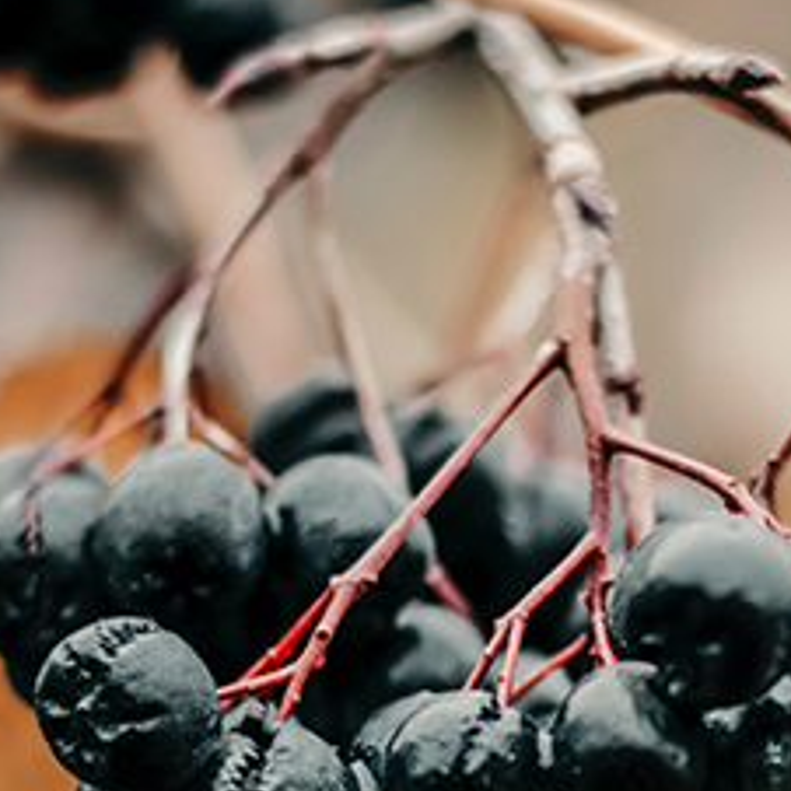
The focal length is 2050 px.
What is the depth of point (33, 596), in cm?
11.1
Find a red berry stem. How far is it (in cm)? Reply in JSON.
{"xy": [397, 537], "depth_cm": 10.0}
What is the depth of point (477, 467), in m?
0.12
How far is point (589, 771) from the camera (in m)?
0.09
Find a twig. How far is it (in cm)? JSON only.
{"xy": [341, 50], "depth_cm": 11.9}
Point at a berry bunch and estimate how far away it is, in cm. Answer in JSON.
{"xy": [526, 743], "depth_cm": 9.6}
